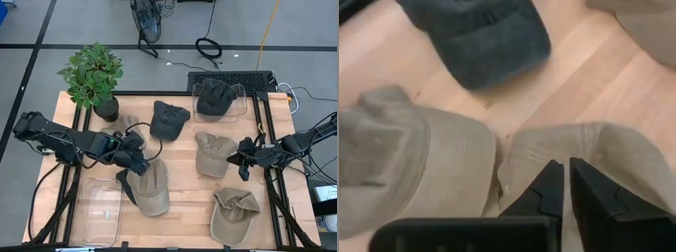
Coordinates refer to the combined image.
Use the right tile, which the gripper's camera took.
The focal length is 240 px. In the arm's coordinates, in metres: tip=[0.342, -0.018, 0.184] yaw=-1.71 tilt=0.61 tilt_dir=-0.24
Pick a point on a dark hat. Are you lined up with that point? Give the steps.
Dark hat: at (475, 28)
Where the gripper would land if lowered vertically: (539, 177)
Error right in the picture ≈ -0.085 m
Error up in the picture ≈ 0.183 m
Picture right, in the arm's axes = (cos(yaw), sin(yaw)) = (cos(-1.71), sin(-1.71)) = (-0.139, -0.990)
Picture up, in the arm's axes = (-sin(yaw), cos(yaw)) = (0.990, -0.139)
Move = error right × picture right + error up × picture up = -0.085 × (-0.139, -0.990) + 0.183 × (0.990, -0.139) = (0.193, 0.059) m
Target = tip + move = (0.342, -0.018) + (0.193, 0.059) = (0.535, 0.041) m
Length of the move = √(0.193² + 0.059²) = 0.202 m
Lined up (within 0.02 m)? 0.202 ≥ 0.02, so no
